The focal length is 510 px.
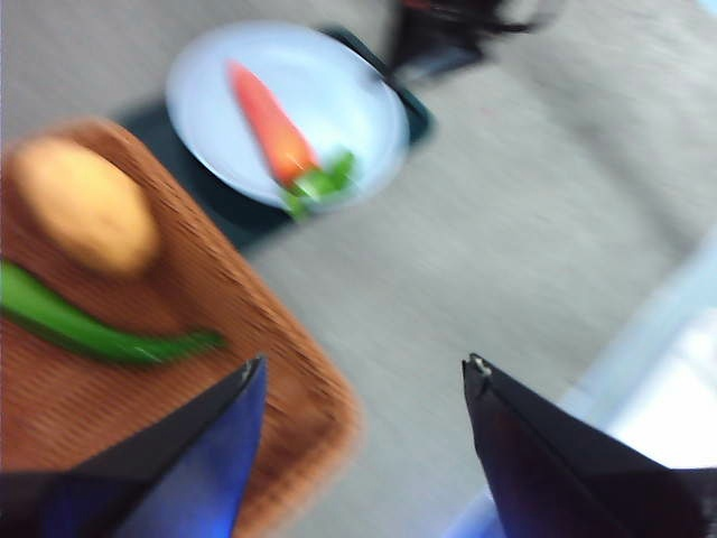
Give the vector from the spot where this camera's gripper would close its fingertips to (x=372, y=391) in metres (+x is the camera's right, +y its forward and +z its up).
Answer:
(0.003, 0.268, -0.064)

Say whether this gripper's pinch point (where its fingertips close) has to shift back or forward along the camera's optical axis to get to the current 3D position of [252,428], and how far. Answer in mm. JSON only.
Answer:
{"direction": "back", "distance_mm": 31}

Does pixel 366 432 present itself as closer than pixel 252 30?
Yes

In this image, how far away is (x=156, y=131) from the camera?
1.504ft

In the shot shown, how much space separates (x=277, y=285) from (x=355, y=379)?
9.9cm

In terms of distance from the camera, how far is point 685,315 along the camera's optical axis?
1.602ft

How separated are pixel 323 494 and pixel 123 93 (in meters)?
0.394

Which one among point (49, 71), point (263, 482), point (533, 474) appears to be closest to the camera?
point (533, 474)

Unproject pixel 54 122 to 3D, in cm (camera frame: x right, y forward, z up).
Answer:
(-27.3, 44.6, 12.8)

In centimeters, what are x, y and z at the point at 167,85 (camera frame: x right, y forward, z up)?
(-19.1, 49.0, 17.6)

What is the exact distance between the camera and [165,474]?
0.056 metres

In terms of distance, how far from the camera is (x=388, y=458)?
1.222ft

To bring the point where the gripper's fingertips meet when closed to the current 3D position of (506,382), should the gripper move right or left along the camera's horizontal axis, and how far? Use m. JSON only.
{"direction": "right", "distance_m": 0.025}

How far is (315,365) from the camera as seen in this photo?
331 millimetres

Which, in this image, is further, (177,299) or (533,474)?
(177,299)

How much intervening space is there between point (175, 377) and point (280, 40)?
0.360 meters

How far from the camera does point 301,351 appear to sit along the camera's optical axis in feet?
1.091

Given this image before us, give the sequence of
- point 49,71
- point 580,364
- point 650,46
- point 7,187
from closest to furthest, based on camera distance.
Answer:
1. point 7,187
2. point 580,364
3. point 49,71
4. point 650,46

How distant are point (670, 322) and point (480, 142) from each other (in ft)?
0.829

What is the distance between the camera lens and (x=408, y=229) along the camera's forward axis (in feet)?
1.526

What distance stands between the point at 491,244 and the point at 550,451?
41.6cm

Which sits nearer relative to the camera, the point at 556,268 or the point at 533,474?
the point at 533,474

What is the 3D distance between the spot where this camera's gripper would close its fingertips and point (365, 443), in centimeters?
26.9

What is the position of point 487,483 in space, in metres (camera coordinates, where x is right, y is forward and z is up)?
(0.019, 0.079, -0.033)

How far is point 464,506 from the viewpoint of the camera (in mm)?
91

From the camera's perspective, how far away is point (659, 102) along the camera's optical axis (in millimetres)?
622

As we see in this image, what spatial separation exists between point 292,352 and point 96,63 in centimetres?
35.8
